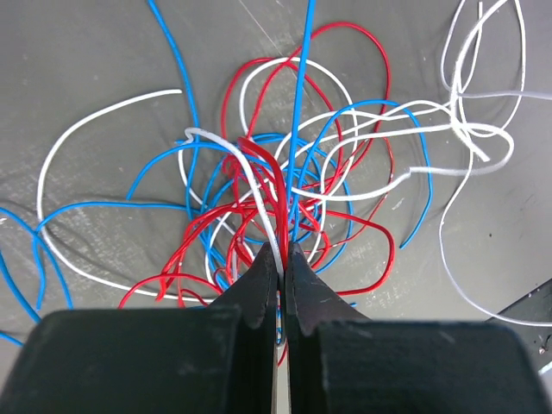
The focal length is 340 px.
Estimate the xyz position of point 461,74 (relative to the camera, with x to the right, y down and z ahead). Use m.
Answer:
(0.118, -0.087, 0.218)

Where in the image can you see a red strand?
[269, 161]

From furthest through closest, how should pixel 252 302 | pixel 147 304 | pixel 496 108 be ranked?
1. pixel 496 108
2. pixel 147 304
3. pixel 252 302

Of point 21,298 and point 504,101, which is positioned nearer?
point 21,298

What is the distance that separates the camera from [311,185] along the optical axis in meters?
0.21

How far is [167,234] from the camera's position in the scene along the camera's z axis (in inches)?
7.73

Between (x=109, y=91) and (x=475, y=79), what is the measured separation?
0.22m

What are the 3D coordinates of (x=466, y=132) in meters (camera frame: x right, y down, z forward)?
(0.131, -0.053, 0.236)

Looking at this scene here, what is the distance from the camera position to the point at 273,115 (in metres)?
0.19

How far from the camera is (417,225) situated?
0.25 meters

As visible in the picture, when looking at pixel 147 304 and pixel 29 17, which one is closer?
pixel 29 17

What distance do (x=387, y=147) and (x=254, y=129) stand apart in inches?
3.55

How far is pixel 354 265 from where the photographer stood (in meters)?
0.25

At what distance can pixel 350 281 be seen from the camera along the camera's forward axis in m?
0.25

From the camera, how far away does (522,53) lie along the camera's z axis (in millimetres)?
226

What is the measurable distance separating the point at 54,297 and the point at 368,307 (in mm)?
215

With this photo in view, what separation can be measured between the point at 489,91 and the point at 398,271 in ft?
0.47

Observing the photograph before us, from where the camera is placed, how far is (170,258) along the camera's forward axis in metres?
0.20
